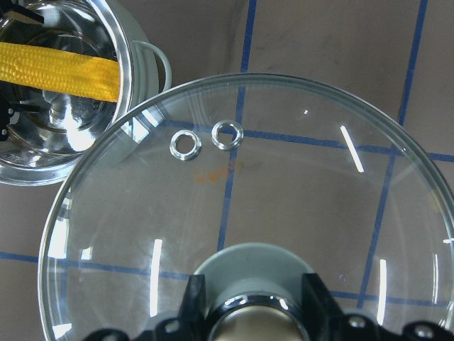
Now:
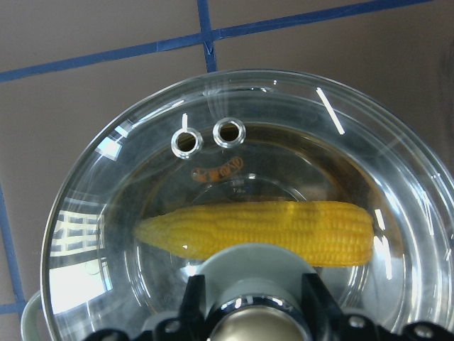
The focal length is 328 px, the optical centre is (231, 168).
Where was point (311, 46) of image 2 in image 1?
out of view
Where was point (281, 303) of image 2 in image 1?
moved
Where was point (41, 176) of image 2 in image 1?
out of view
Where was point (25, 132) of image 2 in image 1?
out of view
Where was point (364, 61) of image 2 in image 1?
out of view
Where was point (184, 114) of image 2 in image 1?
out of view
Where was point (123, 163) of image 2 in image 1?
out of view
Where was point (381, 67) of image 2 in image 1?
out of view
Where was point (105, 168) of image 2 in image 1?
out of view
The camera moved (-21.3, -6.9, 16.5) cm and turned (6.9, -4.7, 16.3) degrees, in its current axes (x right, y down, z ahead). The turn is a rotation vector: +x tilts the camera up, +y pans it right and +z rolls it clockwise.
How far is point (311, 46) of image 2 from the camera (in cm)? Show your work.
Same point in image 1: out of view, so can't triangulate
Depth ~ 31.2 cm
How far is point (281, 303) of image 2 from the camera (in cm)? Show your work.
Same point in image 1: it moved, so can't triangulate
Depth ~ 13.3 cm
